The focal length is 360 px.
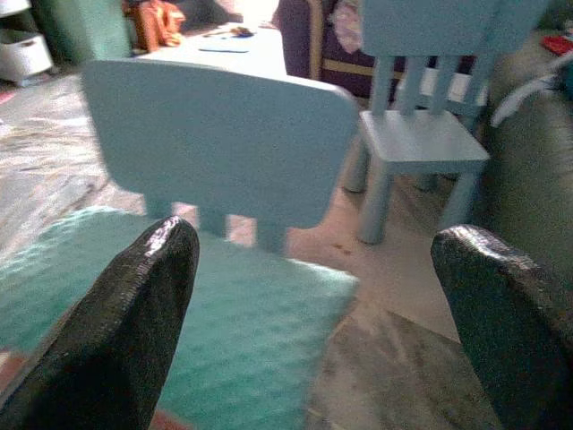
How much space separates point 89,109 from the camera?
0.52m

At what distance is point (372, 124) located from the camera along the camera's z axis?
112.0 centimetres

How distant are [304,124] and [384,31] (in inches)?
29.16

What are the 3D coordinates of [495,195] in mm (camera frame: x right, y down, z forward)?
(557, -32, 974)

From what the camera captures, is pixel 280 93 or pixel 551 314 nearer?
pixel 551 314

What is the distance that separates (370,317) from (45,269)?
0.75m

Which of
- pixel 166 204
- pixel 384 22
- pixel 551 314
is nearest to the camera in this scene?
pixel 551 314

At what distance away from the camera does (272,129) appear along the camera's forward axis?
456mm

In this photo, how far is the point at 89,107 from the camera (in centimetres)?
51.5

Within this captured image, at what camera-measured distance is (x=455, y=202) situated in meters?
1.08

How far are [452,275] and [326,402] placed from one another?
83.0cm

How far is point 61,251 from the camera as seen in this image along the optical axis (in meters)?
0.47

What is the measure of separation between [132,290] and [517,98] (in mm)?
1209

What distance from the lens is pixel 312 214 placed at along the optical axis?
0.50 metres

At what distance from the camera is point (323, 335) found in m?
0.41

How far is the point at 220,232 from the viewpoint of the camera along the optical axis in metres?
0.56

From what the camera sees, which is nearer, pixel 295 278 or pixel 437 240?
pixel 437 240

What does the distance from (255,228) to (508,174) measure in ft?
2.33

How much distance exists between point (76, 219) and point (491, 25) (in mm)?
1158

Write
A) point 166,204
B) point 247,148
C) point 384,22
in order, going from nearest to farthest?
1. point 247,148
2. point 166,204
3. point 384,22

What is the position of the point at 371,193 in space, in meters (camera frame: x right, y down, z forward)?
(0.245, -0.043, 1.065)

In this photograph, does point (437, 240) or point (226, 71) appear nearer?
point (437, 240)

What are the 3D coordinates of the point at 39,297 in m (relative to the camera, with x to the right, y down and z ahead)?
(-0.286, 0.105, 0.423)
